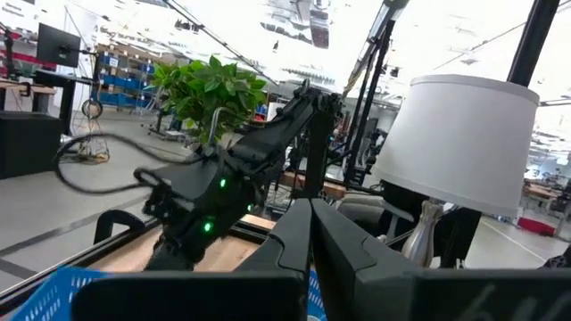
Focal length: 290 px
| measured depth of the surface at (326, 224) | 8 centimetres |
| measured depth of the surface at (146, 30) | 526 centimetres |
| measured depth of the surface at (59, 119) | 319 centimetres |
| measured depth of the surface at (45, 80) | 351 centimetres |
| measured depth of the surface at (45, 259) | 181 centimetres |
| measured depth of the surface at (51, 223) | 223 centimetres |
